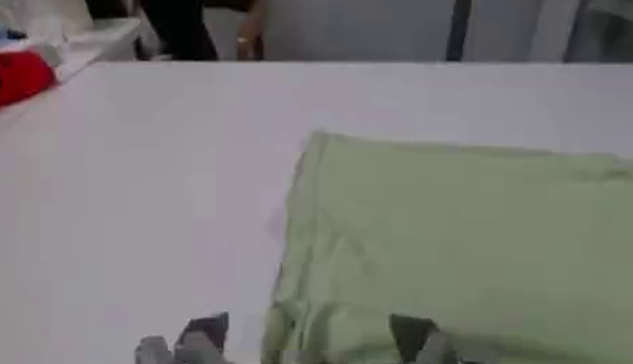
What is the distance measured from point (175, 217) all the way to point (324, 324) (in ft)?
0.55

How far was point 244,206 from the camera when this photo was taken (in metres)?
0.38

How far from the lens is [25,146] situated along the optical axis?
0.47 meters

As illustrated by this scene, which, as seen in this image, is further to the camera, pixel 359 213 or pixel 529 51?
pixel 529 51

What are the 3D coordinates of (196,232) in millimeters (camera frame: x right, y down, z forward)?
(-95, 40, 351)

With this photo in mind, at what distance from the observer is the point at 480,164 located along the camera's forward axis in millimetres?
443

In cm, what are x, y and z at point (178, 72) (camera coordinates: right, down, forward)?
(-20.2, -15.9, 65.9)

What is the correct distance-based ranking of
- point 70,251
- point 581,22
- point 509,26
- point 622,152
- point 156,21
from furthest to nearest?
point 509,26
point 581,22
point 156,21
point 622,152
point 70,251

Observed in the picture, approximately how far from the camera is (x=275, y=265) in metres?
0.32

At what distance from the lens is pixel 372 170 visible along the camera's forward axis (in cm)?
43.2

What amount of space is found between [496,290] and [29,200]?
385 mm

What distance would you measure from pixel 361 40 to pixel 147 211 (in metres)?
1.68

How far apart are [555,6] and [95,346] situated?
188.5cm

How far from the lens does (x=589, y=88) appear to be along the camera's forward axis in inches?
23.93

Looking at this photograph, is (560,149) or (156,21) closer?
(560,149)

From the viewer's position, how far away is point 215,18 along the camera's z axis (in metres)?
1.88

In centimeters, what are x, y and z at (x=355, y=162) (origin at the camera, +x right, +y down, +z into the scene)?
(3.7, -1.9, 44.4)

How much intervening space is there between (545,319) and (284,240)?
18.1cm

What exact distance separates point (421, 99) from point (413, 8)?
55.49 inches

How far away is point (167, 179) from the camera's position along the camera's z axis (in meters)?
0.41

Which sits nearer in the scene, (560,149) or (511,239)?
(511,239)

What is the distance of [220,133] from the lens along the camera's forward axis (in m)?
0.50

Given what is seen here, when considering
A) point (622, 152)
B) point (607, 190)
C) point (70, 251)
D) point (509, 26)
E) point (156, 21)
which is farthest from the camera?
point (509, 26)
